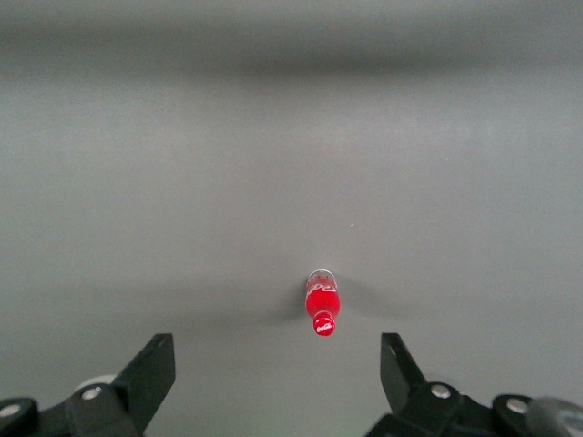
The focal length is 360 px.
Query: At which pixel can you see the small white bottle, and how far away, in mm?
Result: I can't tell, because I don't see any small white bottle.
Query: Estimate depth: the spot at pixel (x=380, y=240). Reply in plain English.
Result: Somewhere near 626 millimetres.
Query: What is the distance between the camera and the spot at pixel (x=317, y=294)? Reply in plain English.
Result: Roughly 570 millimetres from the viewpoint.
